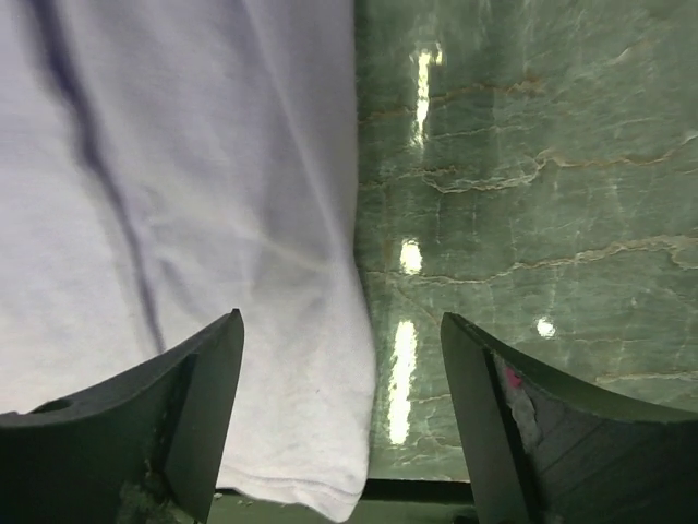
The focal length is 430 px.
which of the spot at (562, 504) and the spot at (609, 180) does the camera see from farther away The spot at (609, 180), it's more distant.
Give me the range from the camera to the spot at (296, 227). I'd say 6.3 in.
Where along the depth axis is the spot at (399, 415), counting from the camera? The depth is 8.4 in.
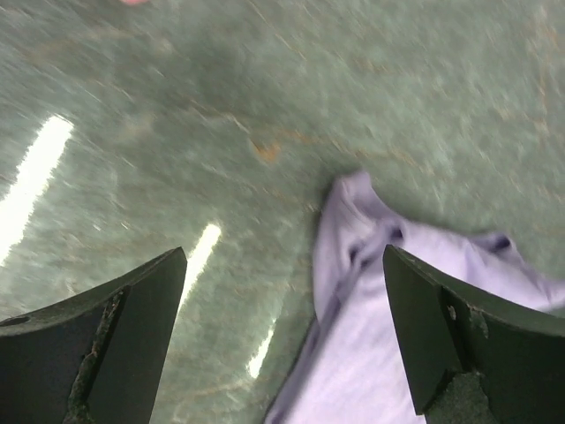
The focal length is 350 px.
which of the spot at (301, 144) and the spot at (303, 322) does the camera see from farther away The spot at (303, 322), it's more distant.
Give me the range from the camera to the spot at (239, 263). I'd say 9.2 in.
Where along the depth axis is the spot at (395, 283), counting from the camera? The depth is 5.3 in.
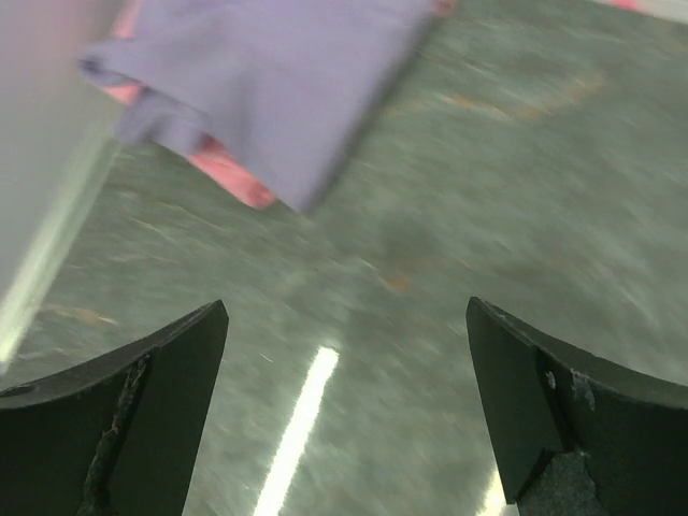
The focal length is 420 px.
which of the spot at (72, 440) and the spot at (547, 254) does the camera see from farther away The spot at (547, 254), it's more distant.
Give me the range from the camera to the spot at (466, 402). I'd say 11.2 in.
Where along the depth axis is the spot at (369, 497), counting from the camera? The depth is 11.0 in.
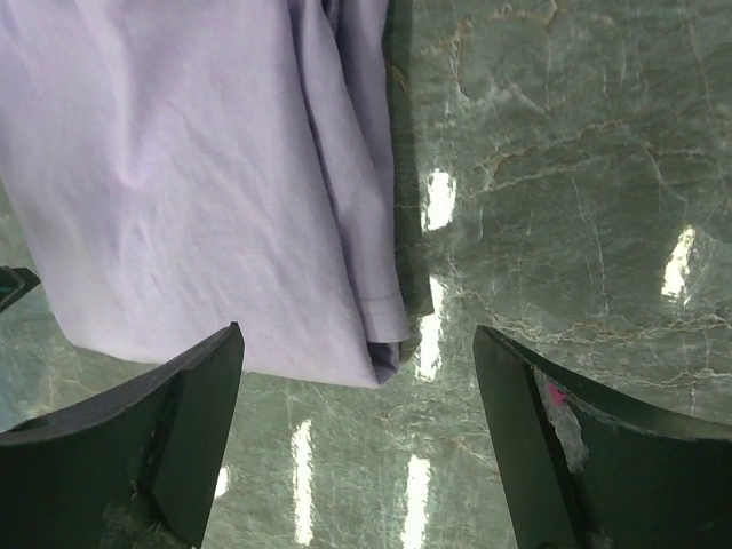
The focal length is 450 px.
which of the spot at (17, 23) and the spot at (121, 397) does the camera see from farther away The spot at (17, 23), it's more distant.
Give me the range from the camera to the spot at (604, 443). I'd say 2.8 in.
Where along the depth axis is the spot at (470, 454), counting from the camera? The depth is 8.0 in.
